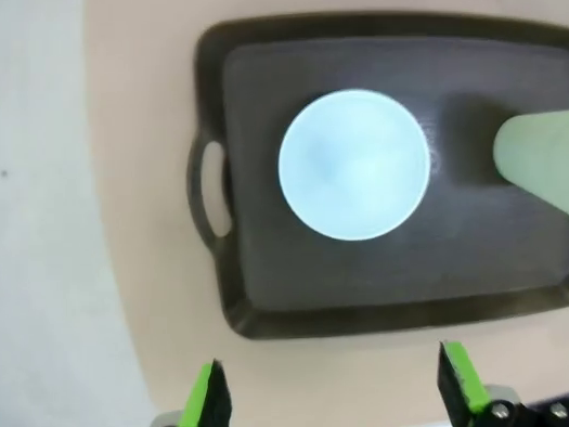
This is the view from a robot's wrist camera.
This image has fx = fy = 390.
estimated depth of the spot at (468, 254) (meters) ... 0.380
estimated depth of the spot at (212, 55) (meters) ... 0.319
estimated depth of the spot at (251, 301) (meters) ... 0.374
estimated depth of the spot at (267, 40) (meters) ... 0.315
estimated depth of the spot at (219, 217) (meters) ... 0.356
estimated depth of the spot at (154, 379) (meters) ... 0.399
